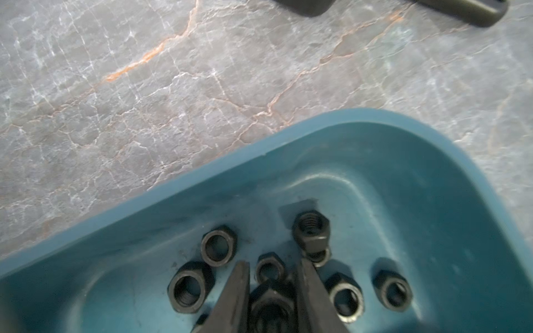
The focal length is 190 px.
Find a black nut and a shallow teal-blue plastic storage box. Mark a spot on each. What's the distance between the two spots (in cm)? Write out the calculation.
Black nut: at (391, 286), depth: about 11.5 cm
Shallow teal-blue plastic storage box: at (408, 200), depth: about 9.9 cm
Difference across the image: about 5.3 cm
Depth difference = 11.5 - 9.9 = 1.6 cm
Distance = sqrt(difference across the image^2 + depth difference^2) = sqrt(5.3^2 + 1.6^2) = 5.5 cm
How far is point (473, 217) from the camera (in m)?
0.07
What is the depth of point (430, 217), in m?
0.09
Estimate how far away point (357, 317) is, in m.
0.11
